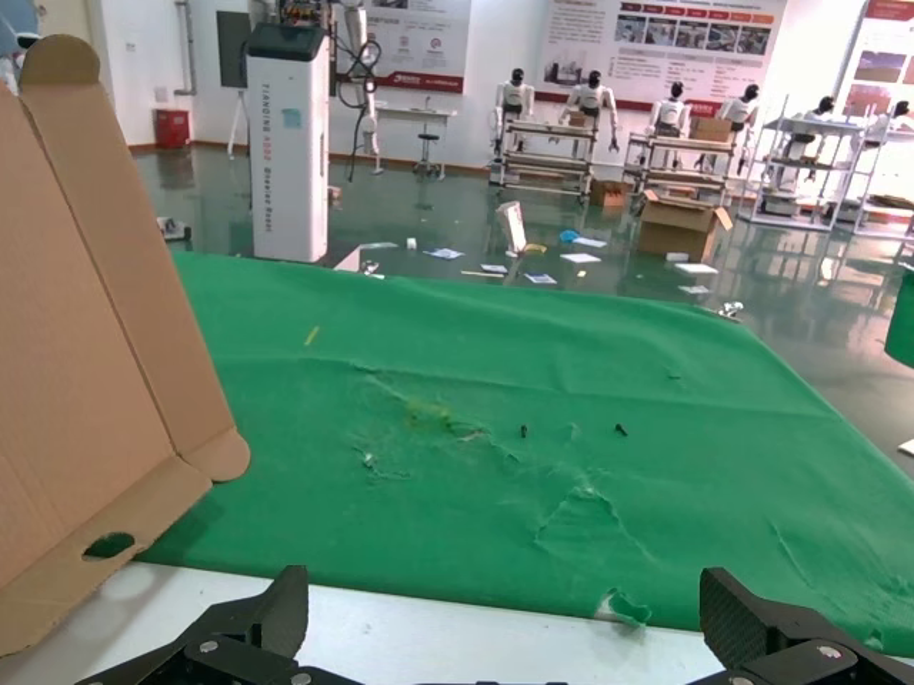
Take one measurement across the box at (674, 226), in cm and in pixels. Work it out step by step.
Physical size ≈ 54.3 cm
Edge pixels: (641, 220), (713, 234)
Size in pixels = √((713 - 641)² + (234 - 220)²) = 73 px
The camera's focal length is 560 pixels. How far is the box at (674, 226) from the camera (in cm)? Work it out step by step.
Depth = focal length × physical size / size in pixels = 560 × 54.3 / 73 = 416.5 cm
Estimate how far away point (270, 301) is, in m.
0.710
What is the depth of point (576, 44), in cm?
657.2
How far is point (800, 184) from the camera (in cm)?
561.6
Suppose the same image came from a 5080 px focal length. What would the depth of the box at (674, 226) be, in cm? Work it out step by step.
Depth = focal length × physical size / size in pixels = 5080 × 54.3 / 73 = 3778.7 cm
